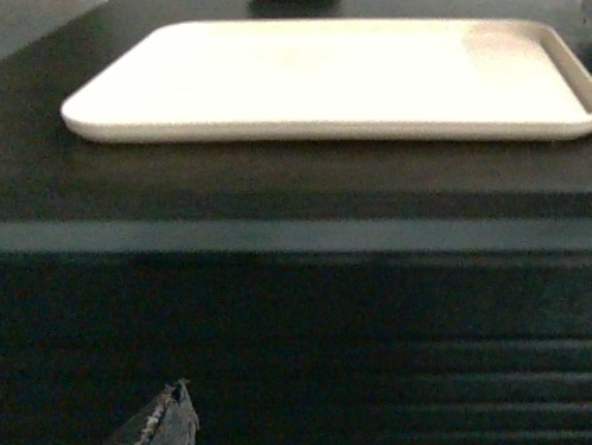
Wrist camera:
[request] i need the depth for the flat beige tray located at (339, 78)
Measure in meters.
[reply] 0.46 m.
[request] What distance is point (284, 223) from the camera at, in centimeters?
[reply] The depth is 33 cm.
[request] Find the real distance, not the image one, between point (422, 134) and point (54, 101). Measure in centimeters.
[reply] Estimated: 24 cm.
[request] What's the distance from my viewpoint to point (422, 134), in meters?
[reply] Maybe 0.35 m.
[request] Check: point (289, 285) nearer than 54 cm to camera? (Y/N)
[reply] Y
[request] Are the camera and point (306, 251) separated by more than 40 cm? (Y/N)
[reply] N
